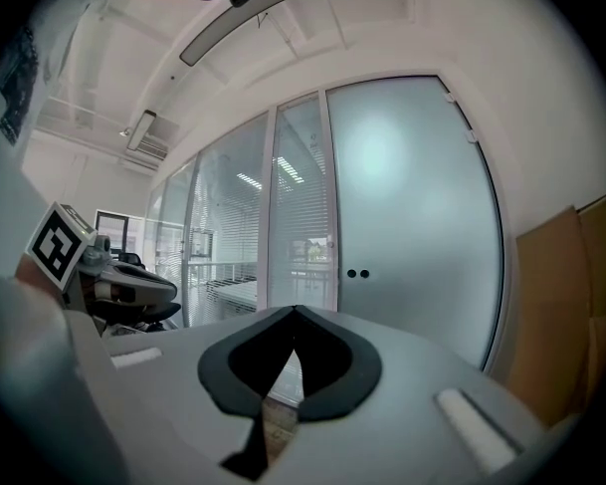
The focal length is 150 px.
### distance camera the door at pixel (409, 201)
Use meters. Not visible? Then just say "unknown".
0.602 metres.

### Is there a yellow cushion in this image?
No.

